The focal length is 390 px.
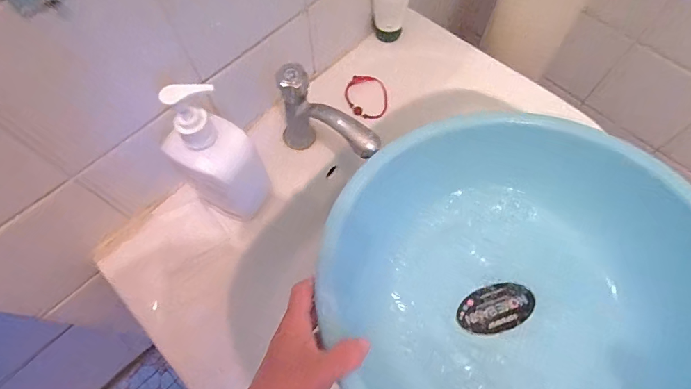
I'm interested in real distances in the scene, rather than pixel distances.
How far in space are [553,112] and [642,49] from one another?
24.0 cm

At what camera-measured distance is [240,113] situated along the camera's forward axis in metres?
0.479

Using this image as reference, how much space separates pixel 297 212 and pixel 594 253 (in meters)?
0.332

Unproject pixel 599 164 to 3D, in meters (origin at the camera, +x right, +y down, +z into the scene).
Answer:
(0.260, -0.031, 0.400)

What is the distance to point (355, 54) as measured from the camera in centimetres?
57.3

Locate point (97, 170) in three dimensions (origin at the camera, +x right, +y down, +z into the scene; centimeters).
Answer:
(-24.4, -2.4, 38.6)

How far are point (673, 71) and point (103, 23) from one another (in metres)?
0.778

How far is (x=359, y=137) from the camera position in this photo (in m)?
0.406

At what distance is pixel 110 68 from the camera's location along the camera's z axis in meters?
0.356

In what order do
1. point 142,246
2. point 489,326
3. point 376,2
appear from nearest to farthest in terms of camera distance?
point 489,326, point 142,246, point 376,2

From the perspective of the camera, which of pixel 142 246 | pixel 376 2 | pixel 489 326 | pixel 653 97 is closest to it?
pixel 489 326

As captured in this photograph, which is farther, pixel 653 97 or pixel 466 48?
pixel 653 97

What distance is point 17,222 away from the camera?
35.1 centimetres

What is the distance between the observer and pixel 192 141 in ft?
1.182

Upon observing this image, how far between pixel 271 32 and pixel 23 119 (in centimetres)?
25.4

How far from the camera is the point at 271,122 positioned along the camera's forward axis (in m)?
0.505

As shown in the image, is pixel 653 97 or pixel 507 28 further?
pixel 653 97

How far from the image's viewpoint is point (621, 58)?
65.8 cm

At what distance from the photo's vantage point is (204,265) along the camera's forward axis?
0.443 meters

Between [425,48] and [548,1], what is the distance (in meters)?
0.180

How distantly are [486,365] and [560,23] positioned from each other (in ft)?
1.587

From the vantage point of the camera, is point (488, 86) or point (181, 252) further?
point (488, 86)

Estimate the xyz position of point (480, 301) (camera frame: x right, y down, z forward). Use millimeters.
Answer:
(140, 112, 409)
